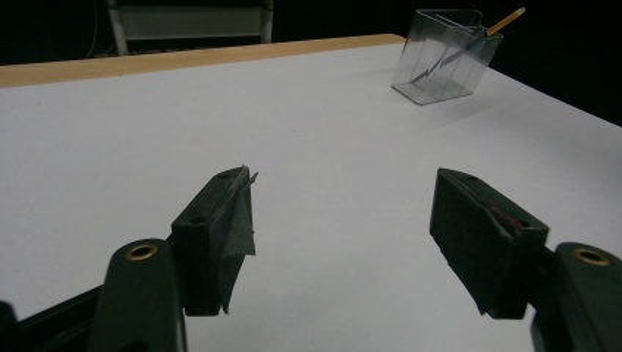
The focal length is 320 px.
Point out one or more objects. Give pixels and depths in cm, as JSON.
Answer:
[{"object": "box", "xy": [445, 56], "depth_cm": 37.8}]

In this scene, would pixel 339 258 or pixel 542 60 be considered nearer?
pixel 339 258

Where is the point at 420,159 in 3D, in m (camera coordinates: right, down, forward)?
(0.114, -0.017, 0.327)

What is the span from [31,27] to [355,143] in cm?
149.8

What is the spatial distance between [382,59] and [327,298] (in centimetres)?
44.5

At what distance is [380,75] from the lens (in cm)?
47.6

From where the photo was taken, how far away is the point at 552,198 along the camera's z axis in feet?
1.03

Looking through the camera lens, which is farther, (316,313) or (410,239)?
(410,239)

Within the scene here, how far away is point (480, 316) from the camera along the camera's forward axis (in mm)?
204

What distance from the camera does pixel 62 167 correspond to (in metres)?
0.24

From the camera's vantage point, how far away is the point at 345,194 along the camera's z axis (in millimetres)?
269

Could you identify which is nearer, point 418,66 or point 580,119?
point 418,66

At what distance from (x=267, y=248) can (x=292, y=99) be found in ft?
0.70

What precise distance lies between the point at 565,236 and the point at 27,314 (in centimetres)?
38.5

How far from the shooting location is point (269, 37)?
5.686ft

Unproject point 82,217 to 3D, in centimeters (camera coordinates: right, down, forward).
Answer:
(-15.0, 2.8, 20.8)

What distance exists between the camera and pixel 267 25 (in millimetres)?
1691

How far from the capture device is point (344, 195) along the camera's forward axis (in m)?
0.27
